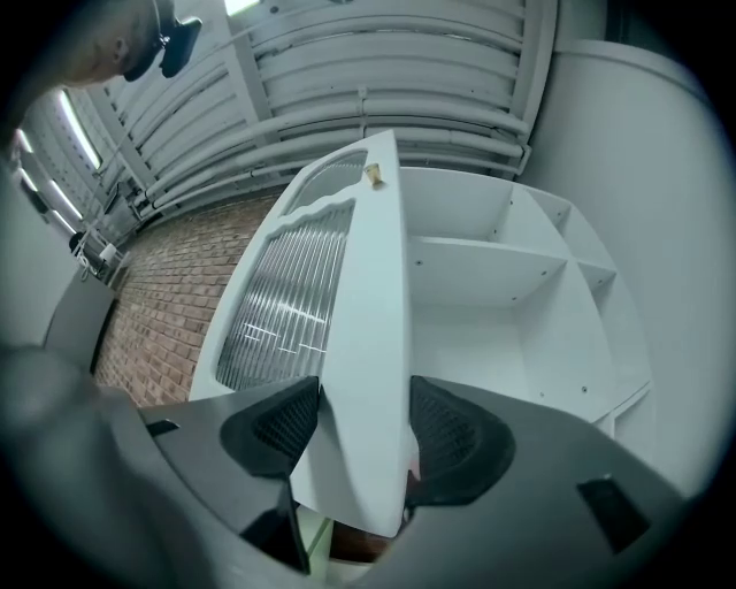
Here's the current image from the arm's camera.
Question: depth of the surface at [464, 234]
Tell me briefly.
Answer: The camera is 58.7 centimetres from the surface at [464, 234].

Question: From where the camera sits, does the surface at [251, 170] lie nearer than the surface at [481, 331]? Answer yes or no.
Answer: no

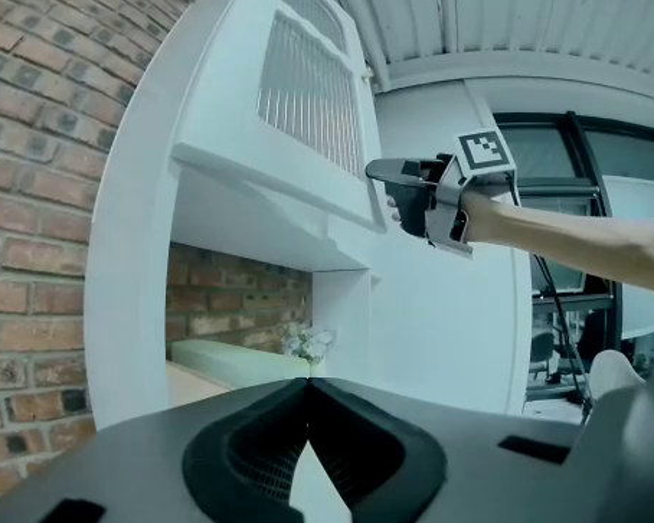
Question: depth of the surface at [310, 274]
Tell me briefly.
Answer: The camera is 87.4 centimetres from the surface at [310, 274].

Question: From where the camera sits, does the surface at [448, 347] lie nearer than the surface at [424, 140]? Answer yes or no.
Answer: yes

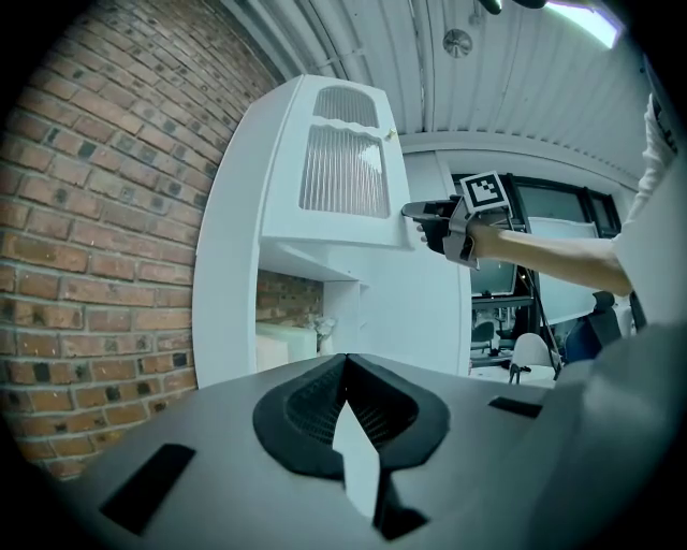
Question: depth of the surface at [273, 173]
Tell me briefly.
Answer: The camera is 26.5 centimetres from the surface at [273, 173].

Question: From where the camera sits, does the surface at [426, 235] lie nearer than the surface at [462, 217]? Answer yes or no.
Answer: no

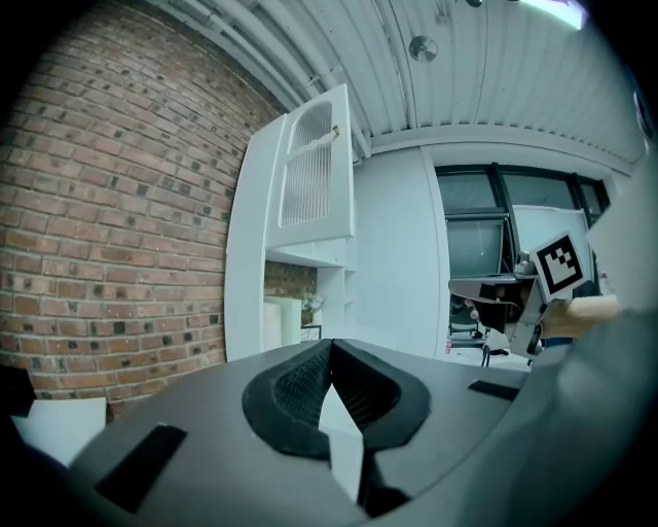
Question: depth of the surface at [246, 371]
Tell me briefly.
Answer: The camera is 6.5 centimetres from the surface at [246, 371].

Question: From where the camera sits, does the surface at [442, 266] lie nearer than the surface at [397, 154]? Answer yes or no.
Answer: yes

